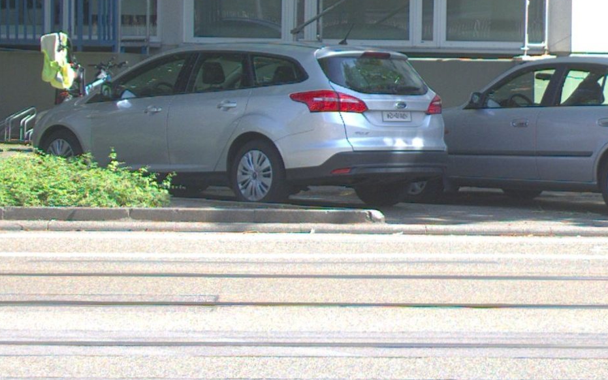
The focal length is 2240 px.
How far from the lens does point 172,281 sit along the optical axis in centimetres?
1386

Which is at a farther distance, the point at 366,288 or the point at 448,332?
the point at 366,288

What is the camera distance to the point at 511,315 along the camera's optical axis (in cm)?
1245

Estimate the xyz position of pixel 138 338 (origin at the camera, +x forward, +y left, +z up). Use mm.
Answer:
(11327, 829, -740)

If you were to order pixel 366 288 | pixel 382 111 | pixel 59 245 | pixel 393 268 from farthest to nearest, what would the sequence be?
1. pixel 382 111
2. pixel 59 245
3. pixel 393 268
4. pixel 366 288

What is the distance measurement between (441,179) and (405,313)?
7.26 metres

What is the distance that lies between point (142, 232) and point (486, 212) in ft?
12.2

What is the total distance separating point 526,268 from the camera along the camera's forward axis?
49.1 feet

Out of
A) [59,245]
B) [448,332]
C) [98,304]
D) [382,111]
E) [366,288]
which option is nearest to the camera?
[448,332]

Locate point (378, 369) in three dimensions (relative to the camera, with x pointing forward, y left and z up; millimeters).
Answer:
(10468, -347, -831)

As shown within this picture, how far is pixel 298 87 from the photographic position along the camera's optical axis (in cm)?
1947

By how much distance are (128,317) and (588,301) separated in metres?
2.76

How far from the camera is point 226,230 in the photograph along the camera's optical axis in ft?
58.9

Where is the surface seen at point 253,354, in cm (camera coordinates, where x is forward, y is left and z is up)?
(1089, 24, -79)

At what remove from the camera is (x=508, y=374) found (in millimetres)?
10251

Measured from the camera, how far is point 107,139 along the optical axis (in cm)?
2099

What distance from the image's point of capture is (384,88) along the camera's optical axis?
811 inches

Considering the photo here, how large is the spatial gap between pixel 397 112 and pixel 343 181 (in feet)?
2.58

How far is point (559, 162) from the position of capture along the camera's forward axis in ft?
66.3

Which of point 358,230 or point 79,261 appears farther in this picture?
point 358,230

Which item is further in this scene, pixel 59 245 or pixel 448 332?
pixel 59 245

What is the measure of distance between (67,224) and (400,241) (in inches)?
108

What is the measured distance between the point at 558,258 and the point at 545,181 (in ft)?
15.7
